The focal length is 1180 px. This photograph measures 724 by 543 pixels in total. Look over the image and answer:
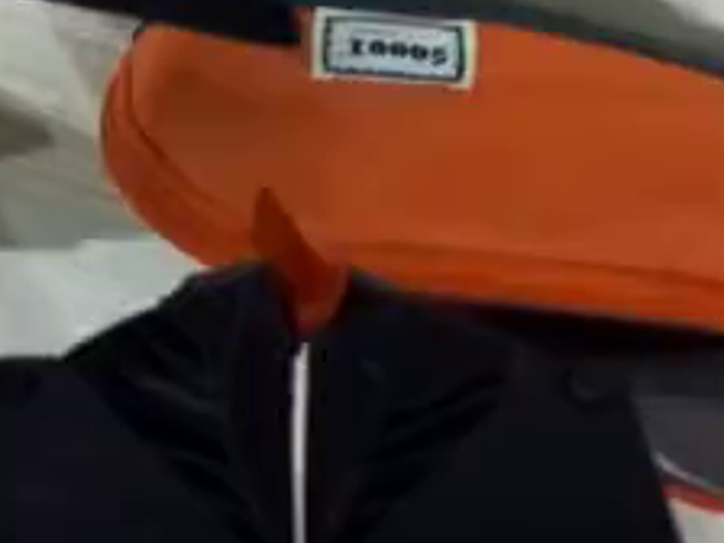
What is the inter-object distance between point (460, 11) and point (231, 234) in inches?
4.09

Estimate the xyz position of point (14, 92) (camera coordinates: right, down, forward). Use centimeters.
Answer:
(-9.5, -4.9, 31.6)

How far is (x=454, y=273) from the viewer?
23.9 cm

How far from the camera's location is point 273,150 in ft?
0.817

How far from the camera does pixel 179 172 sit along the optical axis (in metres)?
0.245

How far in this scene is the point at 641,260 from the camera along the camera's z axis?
243 millimetres

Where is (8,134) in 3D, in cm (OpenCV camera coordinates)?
(-9.9, -3.8, 32.2)

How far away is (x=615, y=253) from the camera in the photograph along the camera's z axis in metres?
0.243

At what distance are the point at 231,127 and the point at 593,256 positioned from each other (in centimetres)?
8.0

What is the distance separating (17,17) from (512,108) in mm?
134

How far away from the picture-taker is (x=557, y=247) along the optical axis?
24.2 cm

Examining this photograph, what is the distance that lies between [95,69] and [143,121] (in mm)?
68

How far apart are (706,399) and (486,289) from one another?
90 mm

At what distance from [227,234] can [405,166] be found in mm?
41

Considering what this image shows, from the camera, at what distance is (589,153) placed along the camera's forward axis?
261 millimetres

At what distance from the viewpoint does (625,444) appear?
0.451 feet

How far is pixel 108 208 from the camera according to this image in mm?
337

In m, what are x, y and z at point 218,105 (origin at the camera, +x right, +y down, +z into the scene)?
(-0.032, -0.037, 0.257)
